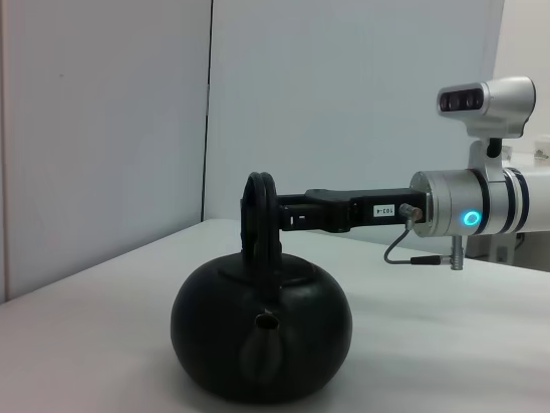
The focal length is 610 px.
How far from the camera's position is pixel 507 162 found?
2.228 metres

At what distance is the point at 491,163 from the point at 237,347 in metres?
0.248

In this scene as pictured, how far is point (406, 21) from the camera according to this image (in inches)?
31.93

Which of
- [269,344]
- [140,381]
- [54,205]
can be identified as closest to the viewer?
[269,344]

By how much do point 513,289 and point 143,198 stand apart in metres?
0.469

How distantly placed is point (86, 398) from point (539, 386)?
343 mm

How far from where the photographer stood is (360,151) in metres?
0.869

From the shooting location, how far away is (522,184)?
484 millimetres

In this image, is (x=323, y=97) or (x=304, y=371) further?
(x=323, y=97)

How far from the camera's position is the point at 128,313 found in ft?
1.898

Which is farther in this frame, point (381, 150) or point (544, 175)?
point (381, 150)

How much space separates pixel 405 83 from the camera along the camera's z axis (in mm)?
828

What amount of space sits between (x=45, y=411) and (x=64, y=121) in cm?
32.0

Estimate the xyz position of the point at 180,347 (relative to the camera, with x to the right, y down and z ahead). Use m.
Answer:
(-0.067, 0.099, 0.432)

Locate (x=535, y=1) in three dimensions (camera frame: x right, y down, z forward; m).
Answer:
(0.936, -0.737, 2.218)

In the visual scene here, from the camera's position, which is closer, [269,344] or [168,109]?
[269,344]

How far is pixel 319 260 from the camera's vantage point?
30.66 inches

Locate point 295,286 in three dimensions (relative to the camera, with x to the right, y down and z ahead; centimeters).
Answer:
(1.4, 5.5, 41.9)

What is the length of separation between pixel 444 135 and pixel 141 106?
1.310 ft

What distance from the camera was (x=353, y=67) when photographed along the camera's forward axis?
847 mm

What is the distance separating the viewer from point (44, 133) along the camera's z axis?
605 millimetres

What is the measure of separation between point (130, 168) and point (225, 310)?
1.289 ft

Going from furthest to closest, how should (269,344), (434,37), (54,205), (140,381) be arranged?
1. (434,37)
2. (54,205)
3. (140,381)
4. (269,344)
